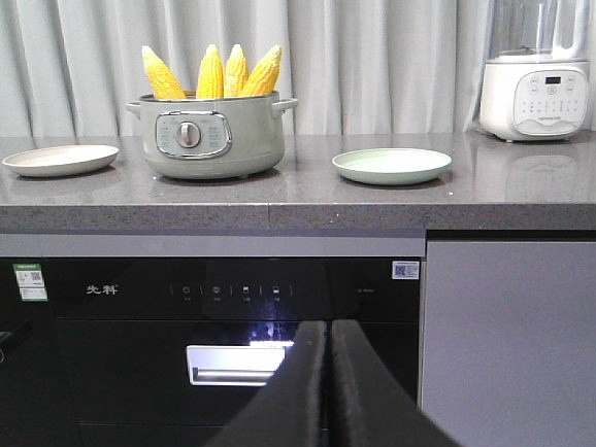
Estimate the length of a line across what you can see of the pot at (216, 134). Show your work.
Physical size ≈ 23.1 cm
Endpoints: (143, 136), (283, 134)
Apparent size = √((283 − 143)² + (136 − 134)²) = 140 px
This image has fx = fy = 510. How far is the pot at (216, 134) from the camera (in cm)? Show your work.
Distance = focal length × physical size / apparent size = 510 × 23.1 / 140 = 84.2 cm
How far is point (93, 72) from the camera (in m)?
1.33
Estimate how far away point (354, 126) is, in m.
1.33
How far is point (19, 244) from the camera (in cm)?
79.4
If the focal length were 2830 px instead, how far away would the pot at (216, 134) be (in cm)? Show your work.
Distance = focal length × physical size / apparent size = 2830 × 23.1 / 140 = 467.0 cm
